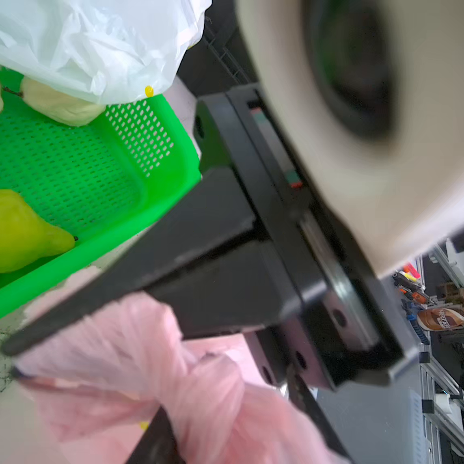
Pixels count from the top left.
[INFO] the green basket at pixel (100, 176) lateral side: left
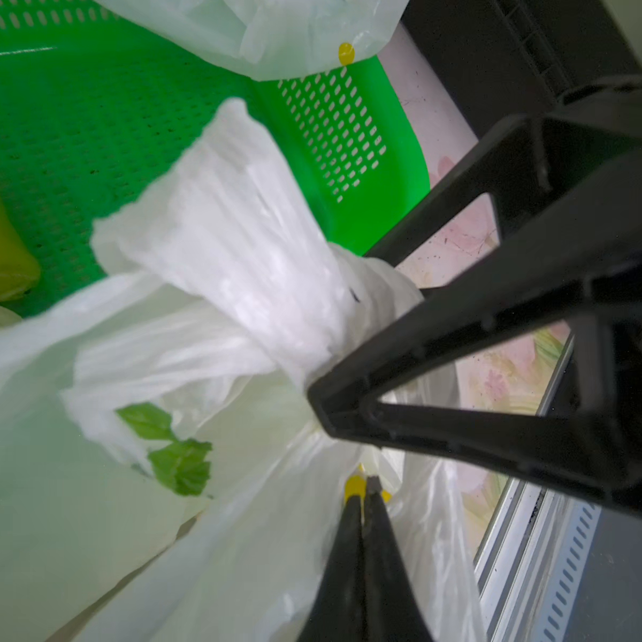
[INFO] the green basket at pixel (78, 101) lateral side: left
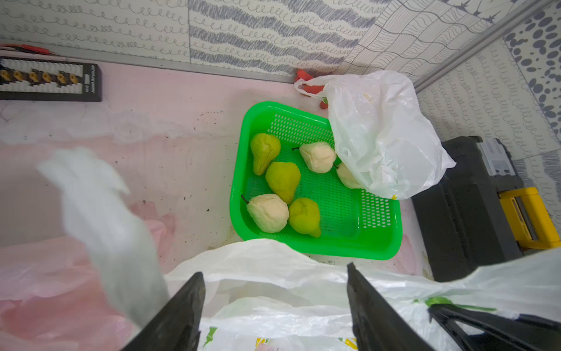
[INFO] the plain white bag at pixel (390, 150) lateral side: right
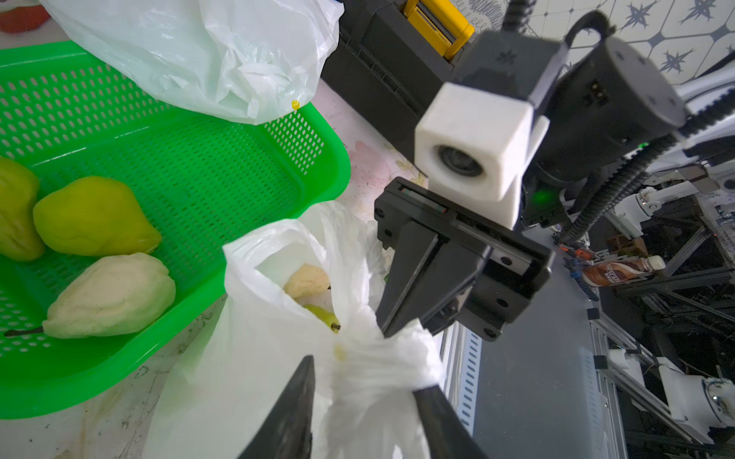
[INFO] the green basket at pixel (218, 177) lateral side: left
